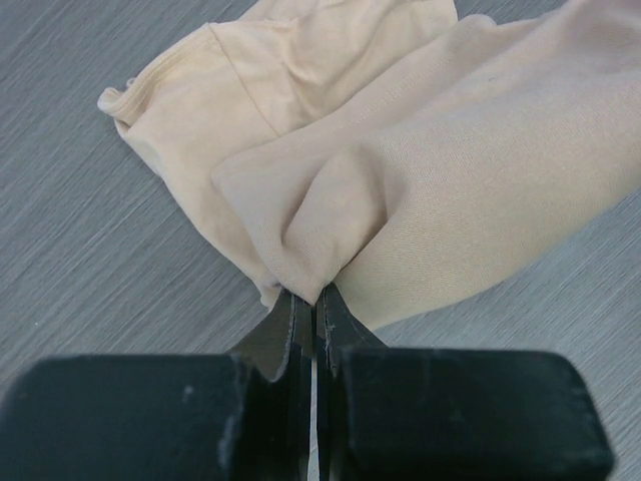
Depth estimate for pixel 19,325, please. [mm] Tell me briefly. Looks like 312 millimetres.
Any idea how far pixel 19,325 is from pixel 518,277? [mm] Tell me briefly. Looks like 387 millimetres.
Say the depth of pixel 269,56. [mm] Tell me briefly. Roughly 268 millimetres from the viewpoint.
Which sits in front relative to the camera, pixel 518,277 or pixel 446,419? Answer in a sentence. It's pixel 446,419.
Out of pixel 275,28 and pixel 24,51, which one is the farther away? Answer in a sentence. Pixel 24,51 lies farther out.
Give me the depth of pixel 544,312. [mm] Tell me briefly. Maybe 279 millimetres.
